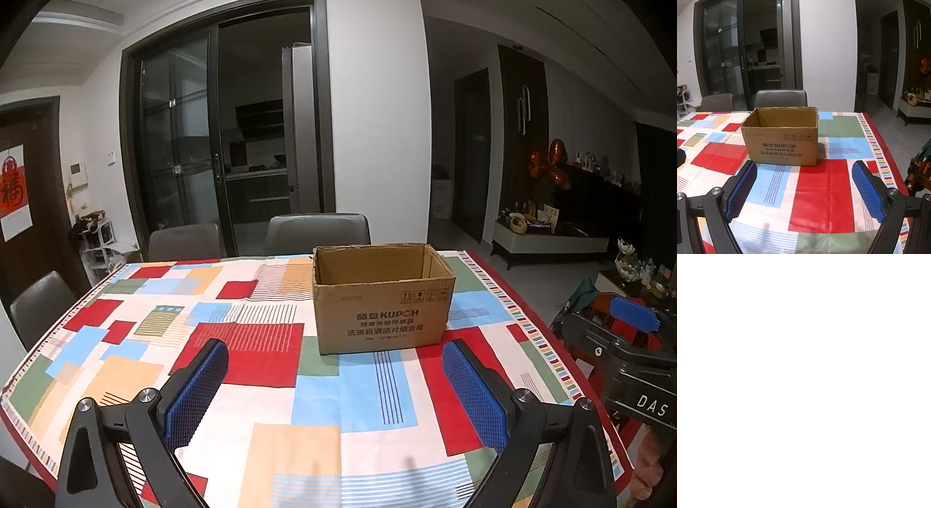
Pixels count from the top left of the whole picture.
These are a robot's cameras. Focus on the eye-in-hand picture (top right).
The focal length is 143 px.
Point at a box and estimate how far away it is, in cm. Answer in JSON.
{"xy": [781, 145], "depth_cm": 42.0}
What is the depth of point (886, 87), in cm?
281.8
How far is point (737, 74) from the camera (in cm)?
168.7
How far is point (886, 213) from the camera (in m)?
0.057
